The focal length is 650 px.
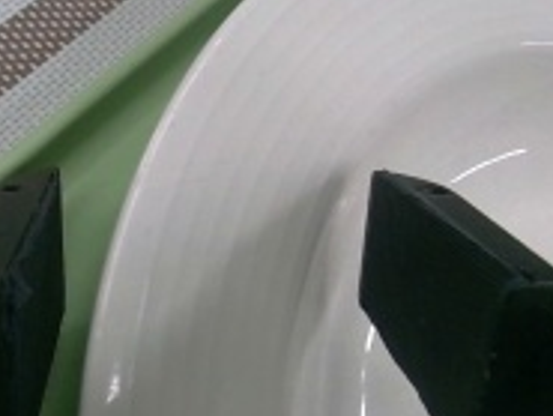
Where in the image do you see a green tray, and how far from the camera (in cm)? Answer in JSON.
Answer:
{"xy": [115, 139], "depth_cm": 12.1}

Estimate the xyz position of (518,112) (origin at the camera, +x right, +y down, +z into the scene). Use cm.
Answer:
(4.9, -2.0, 14.6)

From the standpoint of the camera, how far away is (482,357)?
0.252ft

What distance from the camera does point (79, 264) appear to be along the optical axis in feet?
0.366

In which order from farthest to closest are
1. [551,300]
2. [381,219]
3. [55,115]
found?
[55,115] > [381,219] > [551,300]

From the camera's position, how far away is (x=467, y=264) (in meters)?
0.080

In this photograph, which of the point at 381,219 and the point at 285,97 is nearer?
the point at 381,219

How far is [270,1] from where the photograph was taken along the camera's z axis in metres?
0.126

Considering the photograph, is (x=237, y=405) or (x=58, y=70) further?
(x=58, y=70)

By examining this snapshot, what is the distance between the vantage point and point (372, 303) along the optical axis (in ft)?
0.328

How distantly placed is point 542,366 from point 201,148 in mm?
59

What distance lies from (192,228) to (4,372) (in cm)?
3.4

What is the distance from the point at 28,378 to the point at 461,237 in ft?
0.174

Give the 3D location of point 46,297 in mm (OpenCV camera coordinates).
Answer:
(-29, 11, 79)

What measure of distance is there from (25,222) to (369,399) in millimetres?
69

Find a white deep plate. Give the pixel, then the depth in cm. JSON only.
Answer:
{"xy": [446, 79], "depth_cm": 13.1}

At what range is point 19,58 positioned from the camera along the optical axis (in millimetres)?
121

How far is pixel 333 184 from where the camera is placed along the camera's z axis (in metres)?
0.106

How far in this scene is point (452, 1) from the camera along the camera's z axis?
141mm
